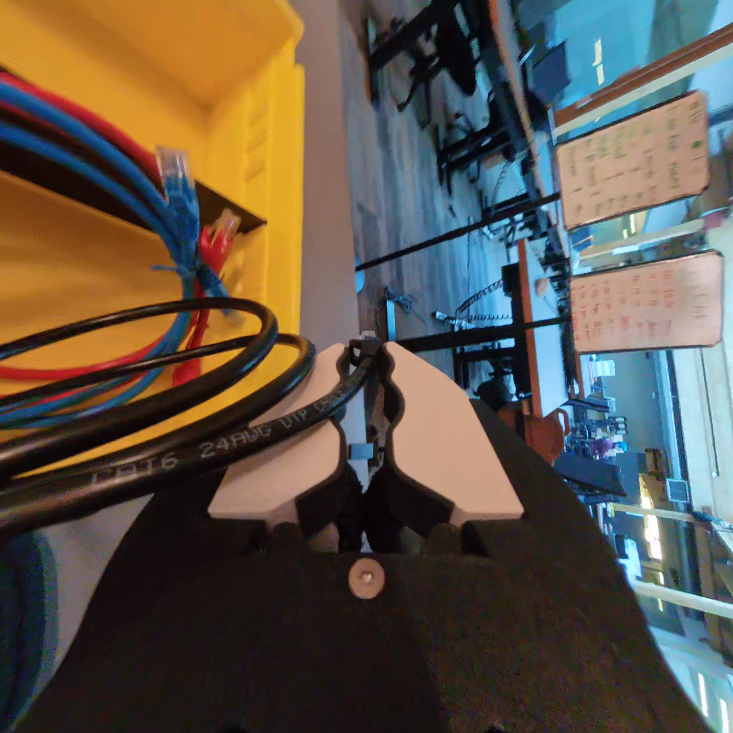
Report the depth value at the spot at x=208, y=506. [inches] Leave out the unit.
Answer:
2.5
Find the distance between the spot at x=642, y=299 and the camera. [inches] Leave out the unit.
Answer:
34.4
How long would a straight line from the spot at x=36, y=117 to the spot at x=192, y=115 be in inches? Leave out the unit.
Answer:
7.1
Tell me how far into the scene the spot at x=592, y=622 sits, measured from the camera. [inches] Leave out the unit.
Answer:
1.9
